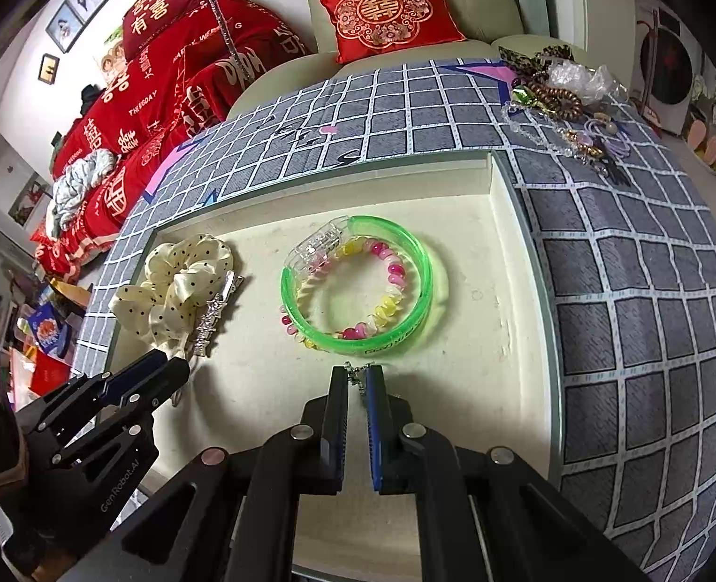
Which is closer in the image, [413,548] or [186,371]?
[413,548]

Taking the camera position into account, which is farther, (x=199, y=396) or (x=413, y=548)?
(x=199, y=396)

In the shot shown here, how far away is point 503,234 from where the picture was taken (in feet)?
0.477

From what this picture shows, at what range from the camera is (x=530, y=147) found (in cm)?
18.0

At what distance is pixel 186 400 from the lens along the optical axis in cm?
16.2

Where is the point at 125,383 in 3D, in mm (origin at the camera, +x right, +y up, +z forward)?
(-140, -53, 124)

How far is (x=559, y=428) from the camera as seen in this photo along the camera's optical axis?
0.077 meters

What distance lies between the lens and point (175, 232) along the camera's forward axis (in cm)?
22.5

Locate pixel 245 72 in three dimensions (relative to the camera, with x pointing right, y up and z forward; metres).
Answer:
(-0.384, 0.763, 0.730)

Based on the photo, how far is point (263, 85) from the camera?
611 millimetres

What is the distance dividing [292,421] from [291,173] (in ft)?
0.680

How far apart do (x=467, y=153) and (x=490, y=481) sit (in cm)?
16.1

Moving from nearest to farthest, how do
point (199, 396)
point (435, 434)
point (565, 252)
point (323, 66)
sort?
1. point (435, 434)
2. point (565, 252)
3. point (199, 396)
4. point (323, 66)

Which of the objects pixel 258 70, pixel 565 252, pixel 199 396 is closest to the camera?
pixel 565 252

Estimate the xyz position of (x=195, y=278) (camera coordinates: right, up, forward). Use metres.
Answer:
(-0.112, 0.010, 0.178)

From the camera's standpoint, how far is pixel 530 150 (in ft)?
0.582

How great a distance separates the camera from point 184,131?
0.813 m

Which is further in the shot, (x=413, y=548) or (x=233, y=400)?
(x=233, y=400)

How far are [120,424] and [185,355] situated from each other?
80 millimetres

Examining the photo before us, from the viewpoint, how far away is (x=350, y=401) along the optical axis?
0.134 meters

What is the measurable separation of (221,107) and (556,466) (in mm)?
1029

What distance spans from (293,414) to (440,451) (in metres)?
0.095

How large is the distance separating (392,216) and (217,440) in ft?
0.585
